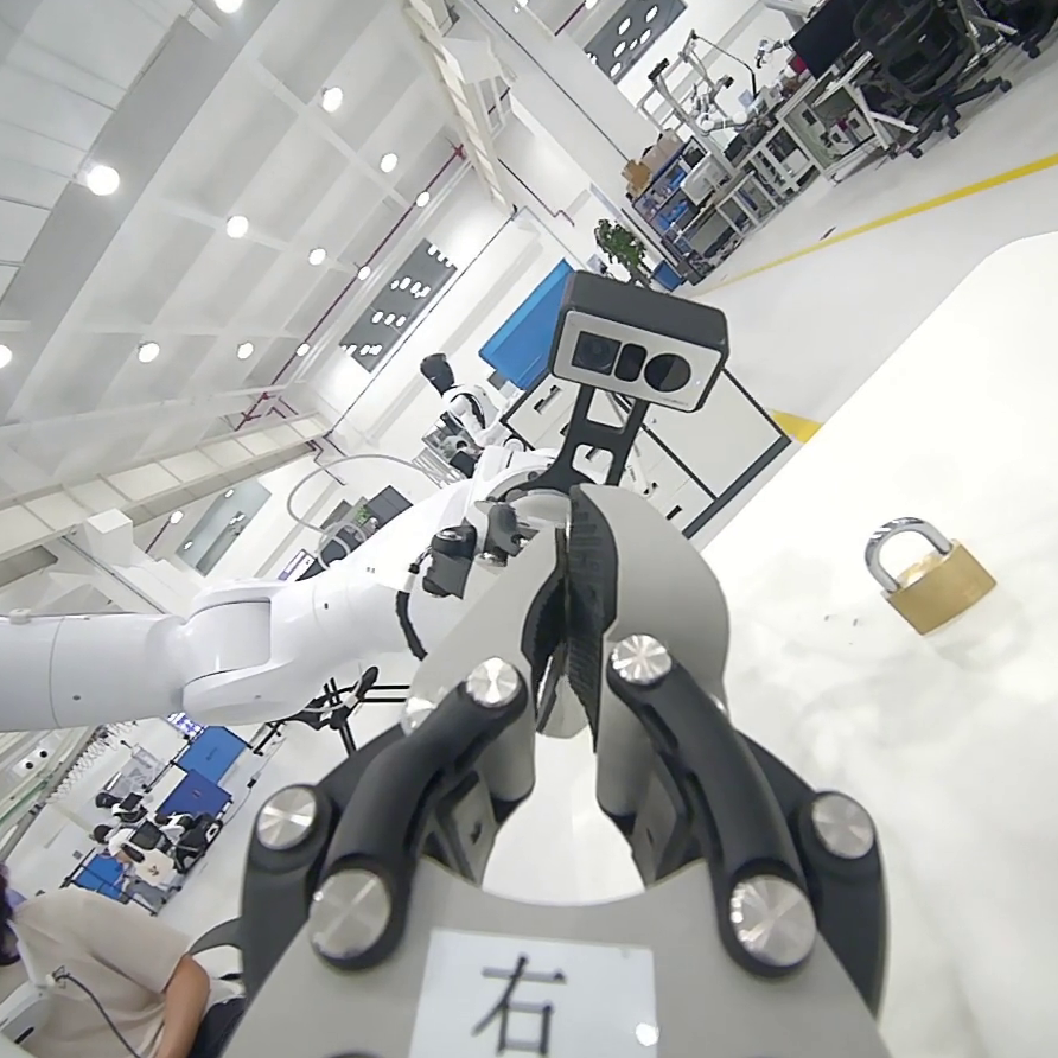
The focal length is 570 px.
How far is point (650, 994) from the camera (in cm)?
5.0
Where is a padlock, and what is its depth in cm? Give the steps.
Pixel: (931, 580)
Opposite edges: (889, 604), (951, 542)
Size in the image = √((951 − 889)² + (604 − 542)²) = 88 px
True size ≈ 4.1 cm
Depth = focal length × true size ÷ size in the image = 570 × 4.1 ÷ 88 = 26.6 cm
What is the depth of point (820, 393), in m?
2.368
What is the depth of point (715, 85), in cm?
512.8
